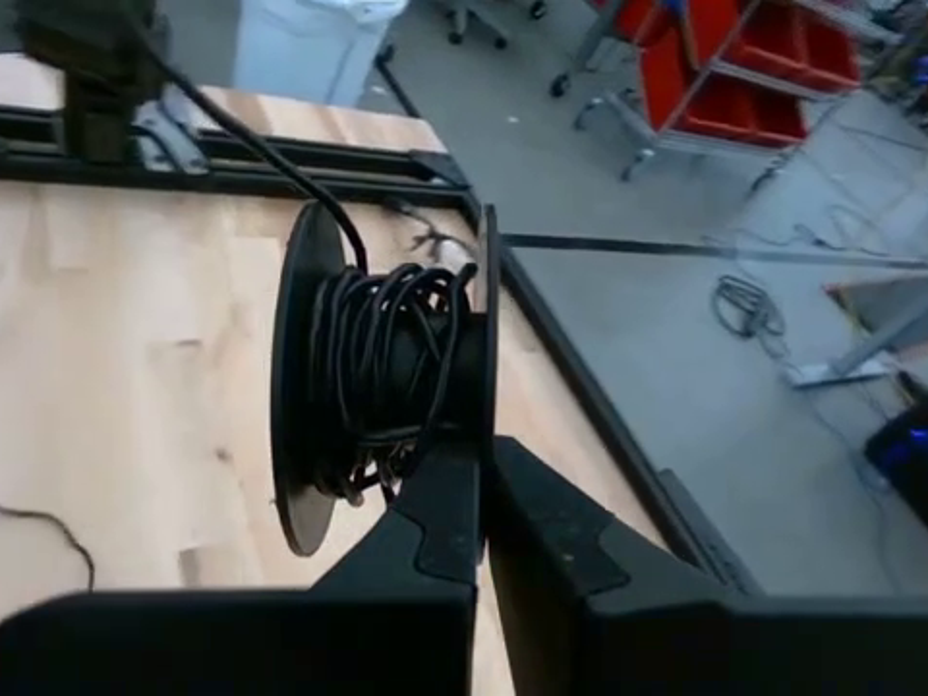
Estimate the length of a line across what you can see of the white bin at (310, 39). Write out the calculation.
True size ~ 37.8 cm
Edges: (236, 53), (376, 53)
Apparent size = 376 - 236 = 140 px
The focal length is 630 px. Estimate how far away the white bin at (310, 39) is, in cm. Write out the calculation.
Depth = focal length * true size / apparent size = 630 * 37.8 / 140 = 170.1 cm
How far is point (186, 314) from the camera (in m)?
0.465
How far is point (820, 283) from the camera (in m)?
3.104
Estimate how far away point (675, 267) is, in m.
2.605
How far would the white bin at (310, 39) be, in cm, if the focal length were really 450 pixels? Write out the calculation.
Depth = focal length * true size / apparent size = 450 * 37.8 / 140 = 121.5 cm
